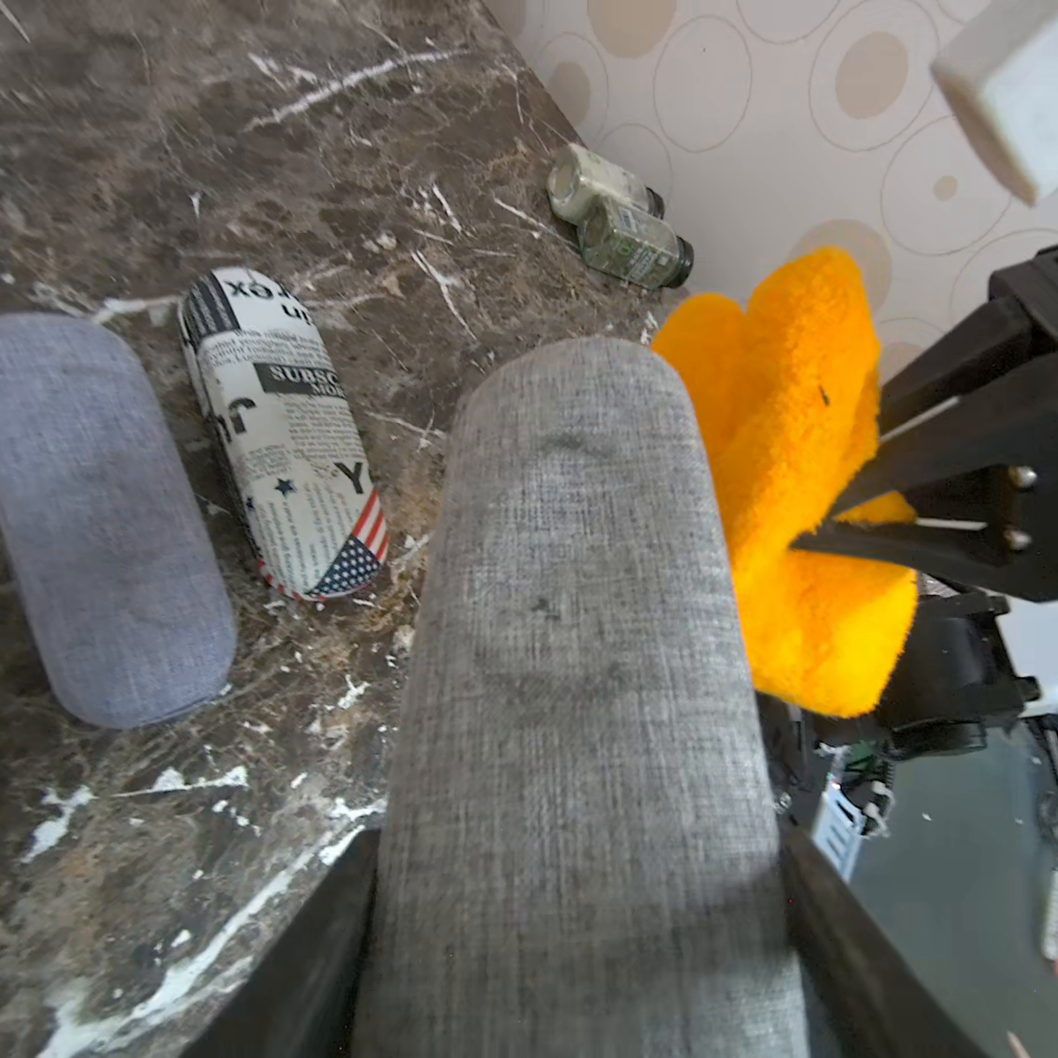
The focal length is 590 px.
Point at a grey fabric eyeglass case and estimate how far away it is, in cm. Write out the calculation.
Pixel: (93, 501)
Edges: (29, 313), (164, 718)
Size in pixels = √((164 − 29)² + (718 − 313)²) = 427 px
Real size ≈ 16.0 cm
Depth = focal length × real size / size in pixels = 590 × 16.0 / 427 = 22.1 cm
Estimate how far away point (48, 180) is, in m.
0.290
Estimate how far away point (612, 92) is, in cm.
64.3
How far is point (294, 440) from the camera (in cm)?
27.2
